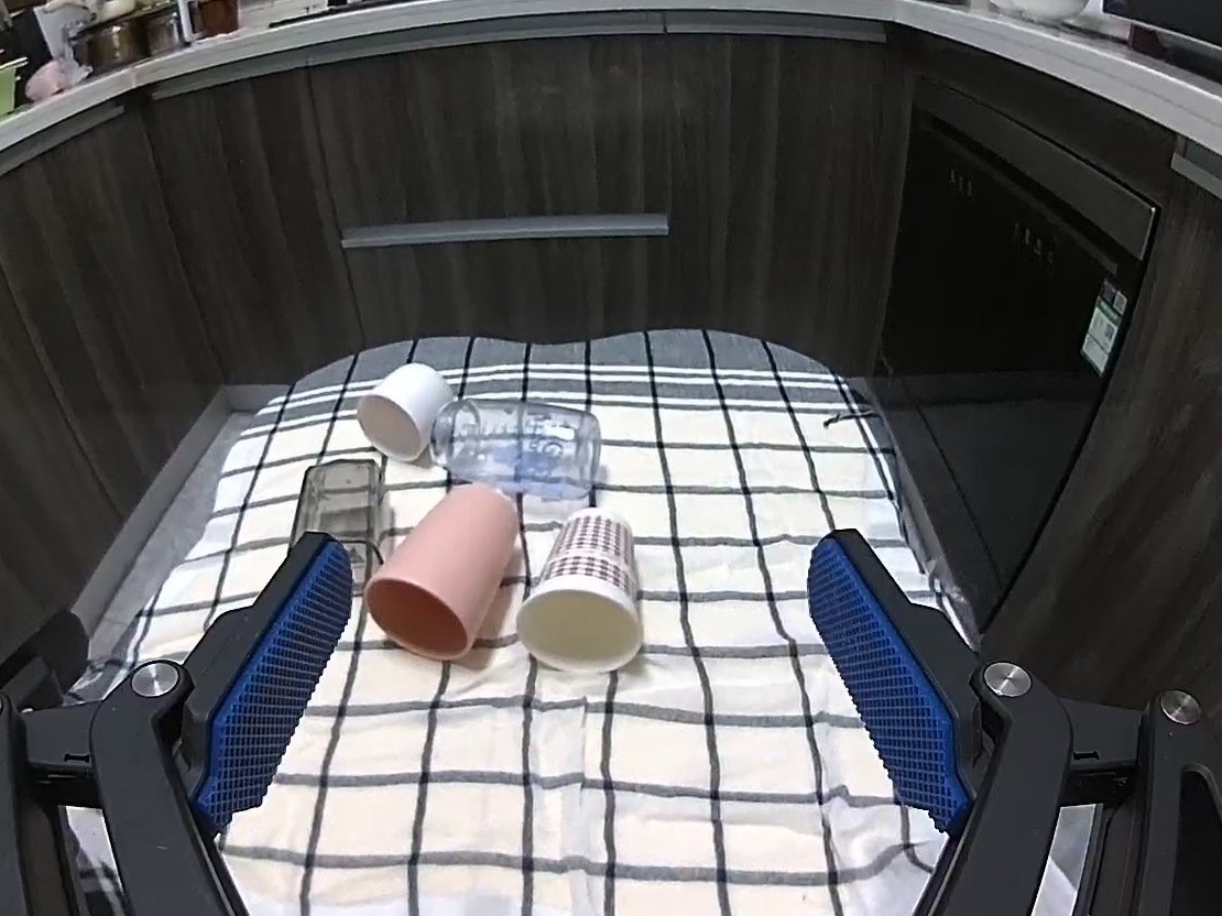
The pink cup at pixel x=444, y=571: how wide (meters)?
It measures about 0.066 meters.
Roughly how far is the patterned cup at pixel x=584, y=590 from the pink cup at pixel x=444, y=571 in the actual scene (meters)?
Just about 0.084 meters.
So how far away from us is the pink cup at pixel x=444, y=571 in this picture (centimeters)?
It's 37.6 centimeters away.
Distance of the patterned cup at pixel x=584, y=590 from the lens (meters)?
0.353 meters, roughly.
